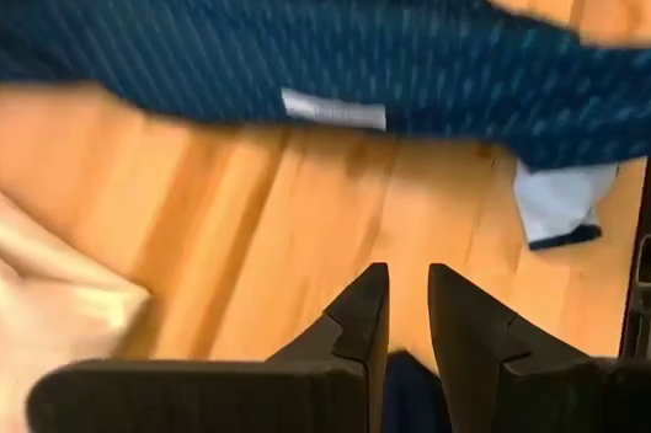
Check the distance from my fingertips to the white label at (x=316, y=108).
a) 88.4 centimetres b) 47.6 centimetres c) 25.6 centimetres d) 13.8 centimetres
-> c
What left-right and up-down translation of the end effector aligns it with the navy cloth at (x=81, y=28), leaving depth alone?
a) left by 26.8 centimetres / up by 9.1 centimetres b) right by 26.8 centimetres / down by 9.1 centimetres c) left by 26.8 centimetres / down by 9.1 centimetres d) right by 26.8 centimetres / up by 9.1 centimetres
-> a
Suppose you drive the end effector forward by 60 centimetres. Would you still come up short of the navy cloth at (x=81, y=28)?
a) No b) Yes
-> a
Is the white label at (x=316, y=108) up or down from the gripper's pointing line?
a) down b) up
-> b
